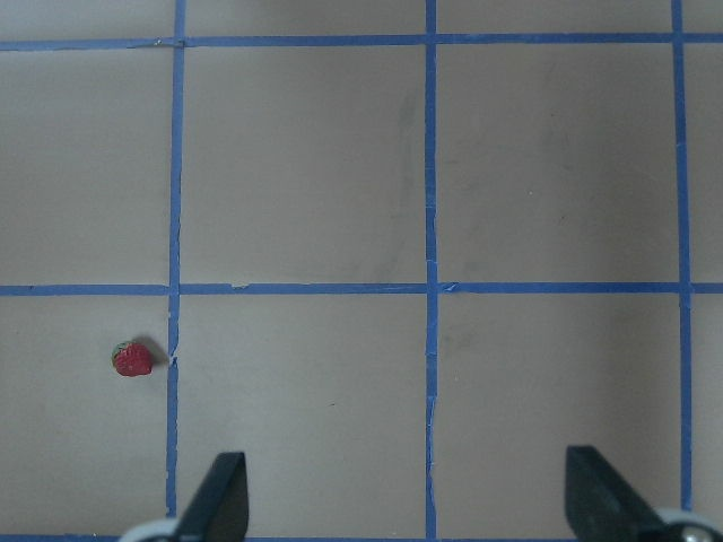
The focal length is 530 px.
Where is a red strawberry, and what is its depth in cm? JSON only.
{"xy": [131, 356], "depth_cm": 46.9}
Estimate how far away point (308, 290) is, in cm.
49.6
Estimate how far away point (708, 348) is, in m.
0.488
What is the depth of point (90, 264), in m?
0.497
